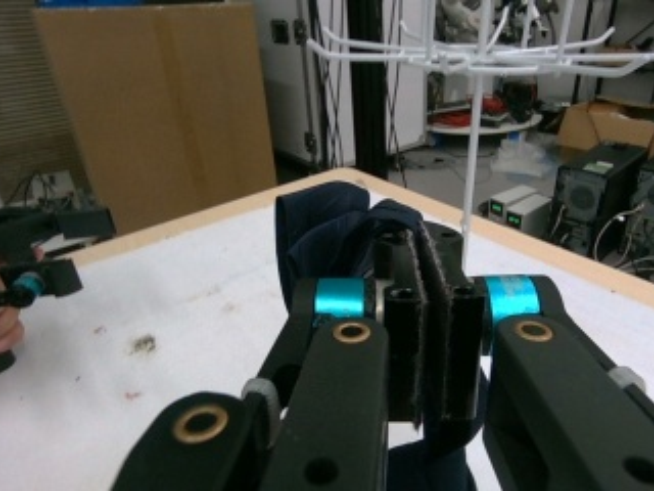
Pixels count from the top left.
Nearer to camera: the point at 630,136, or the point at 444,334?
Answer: the point at 444,334
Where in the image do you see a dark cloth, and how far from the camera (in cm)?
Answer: 330,240, 13 cm
